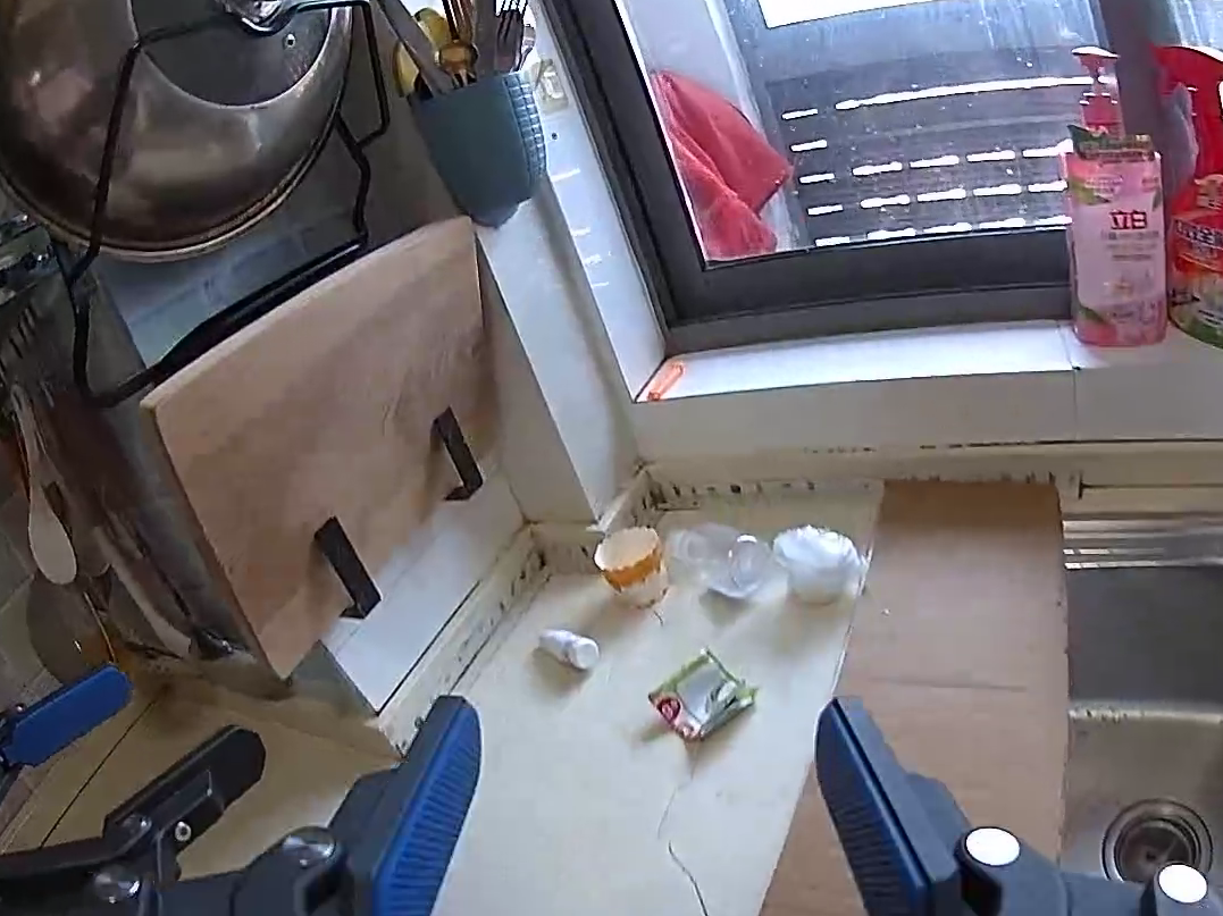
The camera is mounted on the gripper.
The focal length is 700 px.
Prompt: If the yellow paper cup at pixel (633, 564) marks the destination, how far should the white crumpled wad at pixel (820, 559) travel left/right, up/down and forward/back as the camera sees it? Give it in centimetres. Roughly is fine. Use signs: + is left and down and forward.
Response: (14, 1, 7)

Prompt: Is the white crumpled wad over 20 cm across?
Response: no

